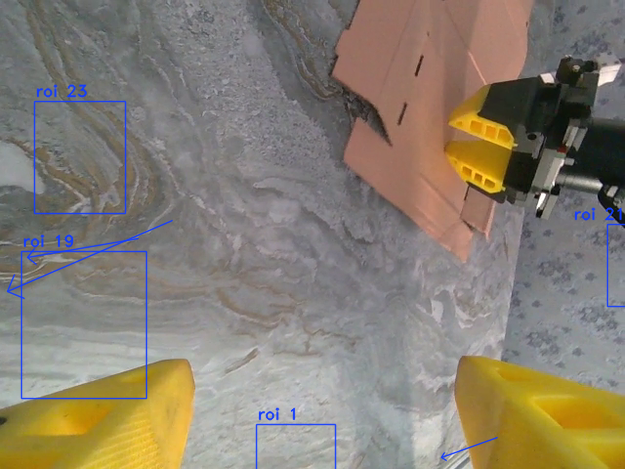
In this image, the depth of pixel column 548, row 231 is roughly 60 cm.
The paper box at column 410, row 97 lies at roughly 31 cm from the camera.
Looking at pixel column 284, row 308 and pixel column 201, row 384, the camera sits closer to pixel column 201, row 384.
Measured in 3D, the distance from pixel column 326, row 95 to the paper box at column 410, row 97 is 9 cm.
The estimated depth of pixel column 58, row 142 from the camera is 15 cm.
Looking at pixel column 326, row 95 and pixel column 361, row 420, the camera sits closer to pixel column 326, row 95.
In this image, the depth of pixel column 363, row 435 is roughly 33 cm.
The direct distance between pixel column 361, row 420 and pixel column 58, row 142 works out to 30 cm.
